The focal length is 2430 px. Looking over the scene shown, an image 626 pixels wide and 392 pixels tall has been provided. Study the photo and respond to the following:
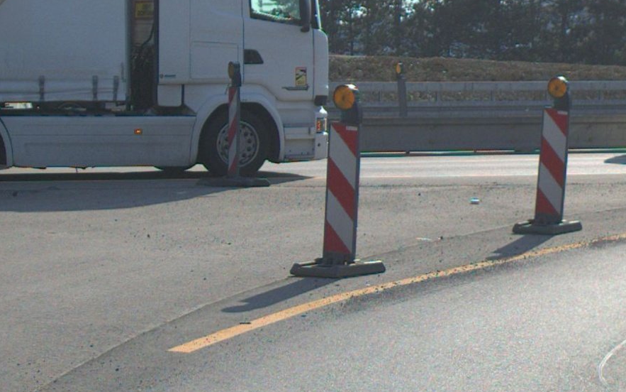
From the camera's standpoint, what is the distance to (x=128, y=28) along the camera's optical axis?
3051cm

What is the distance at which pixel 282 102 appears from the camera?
31.4 metres

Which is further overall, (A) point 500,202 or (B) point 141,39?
(B) point 141,39

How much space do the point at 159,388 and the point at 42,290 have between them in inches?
193

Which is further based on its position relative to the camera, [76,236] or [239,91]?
[239,91]

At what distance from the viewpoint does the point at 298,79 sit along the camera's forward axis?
104ft

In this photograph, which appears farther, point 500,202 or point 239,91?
point 239,91

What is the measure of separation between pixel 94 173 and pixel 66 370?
59.6ft

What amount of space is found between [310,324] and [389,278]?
3.37m

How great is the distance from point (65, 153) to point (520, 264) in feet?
36.3

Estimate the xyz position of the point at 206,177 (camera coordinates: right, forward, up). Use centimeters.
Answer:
(-135, 3082, 23)

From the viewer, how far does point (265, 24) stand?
3135 centimetres

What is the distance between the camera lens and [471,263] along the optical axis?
66.7ft

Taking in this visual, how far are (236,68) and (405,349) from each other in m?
16.5

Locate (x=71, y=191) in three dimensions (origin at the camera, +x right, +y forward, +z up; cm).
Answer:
(-275, 2764, 5)

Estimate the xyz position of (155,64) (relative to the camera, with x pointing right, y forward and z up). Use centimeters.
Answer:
(-209, 3228, 172)

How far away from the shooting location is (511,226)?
24.2 m

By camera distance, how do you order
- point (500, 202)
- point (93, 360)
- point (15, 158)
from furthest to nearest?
1. point (15, 158)
2. point (500, 202)
3. point (93, 360)

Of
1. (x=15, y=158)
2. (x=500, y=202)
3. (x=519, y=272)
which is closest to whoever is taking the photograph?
(x=519, y=272)

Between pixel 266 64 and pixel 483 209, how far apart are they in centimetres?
602

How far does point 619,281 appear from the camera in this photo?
63.2ft

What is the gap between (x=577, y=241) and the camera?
74.9 ft

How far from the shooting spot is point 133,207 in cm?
2553
